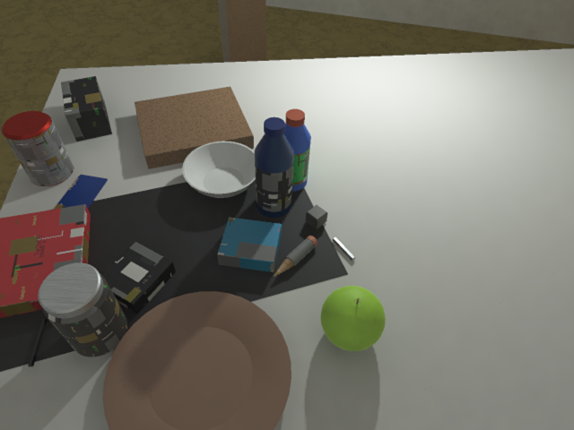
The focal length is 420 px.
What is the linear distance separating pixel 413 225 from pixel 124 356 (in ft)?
1.56

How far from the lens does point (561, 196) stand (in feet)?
2.47

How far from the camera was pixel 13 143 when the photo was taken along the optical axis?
659 millimetres

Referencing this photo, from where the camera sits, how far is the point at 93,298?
18.33 inches

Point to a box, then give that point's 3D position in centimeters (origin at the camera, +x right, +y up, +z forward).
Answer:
(249,245), at (-5.5, -4.5, 62.7)

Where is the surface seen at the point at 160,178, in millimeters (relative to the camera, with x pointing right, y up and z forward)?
(-225, 65, 754)

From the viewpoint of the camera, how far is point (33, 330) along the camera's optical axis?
0.56m

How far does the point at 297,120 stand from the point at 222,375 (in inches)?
14.84

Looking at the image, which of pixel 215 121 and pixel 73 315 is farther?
pixel 215 121

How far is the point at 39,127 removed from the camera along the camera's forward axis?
66.5 centimetres

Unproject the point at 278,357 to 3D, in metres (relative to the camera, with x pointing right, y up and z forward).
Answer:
(-0.011, -0.179, 0.529)

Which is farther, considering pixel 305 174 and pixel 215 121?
pixel 215 121

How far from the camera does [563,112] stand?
92.6 centimetres

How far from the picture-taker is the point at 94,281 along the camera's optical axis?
1.560 feet

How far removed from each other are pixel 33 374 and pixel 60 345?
0.04 meters

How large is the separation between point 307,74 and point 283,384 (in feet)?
2.40

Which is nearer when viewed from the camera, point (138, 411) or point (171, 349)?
point (138, 411)

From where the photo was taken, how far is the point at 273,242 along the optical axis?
63.2cm
